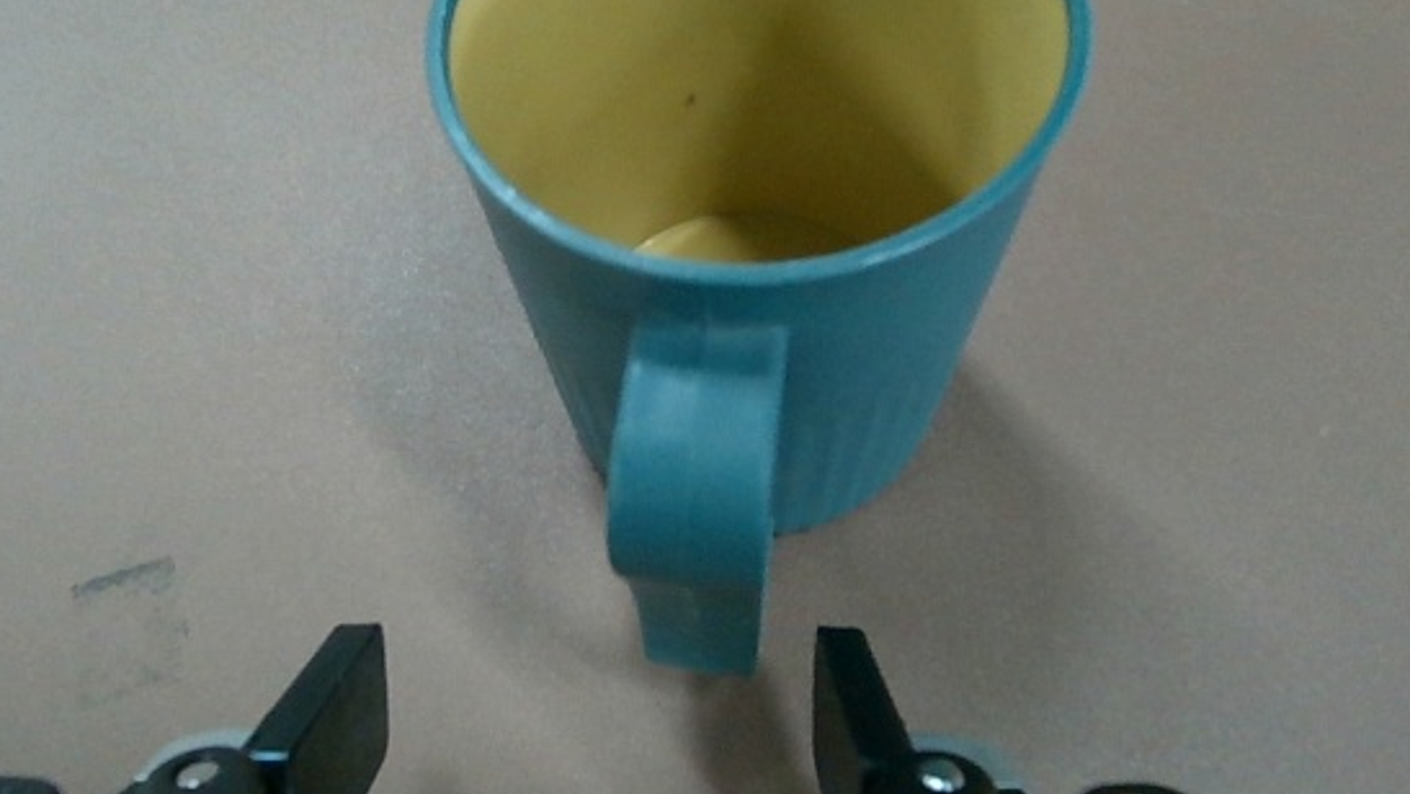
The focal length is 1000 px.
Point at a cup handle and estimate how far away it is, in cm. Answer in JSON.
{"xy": [699, 498], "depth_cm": 10.8}
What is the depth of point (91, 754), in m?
0.178
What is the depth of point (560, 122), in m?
0.170
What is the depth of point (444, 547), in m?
0.193
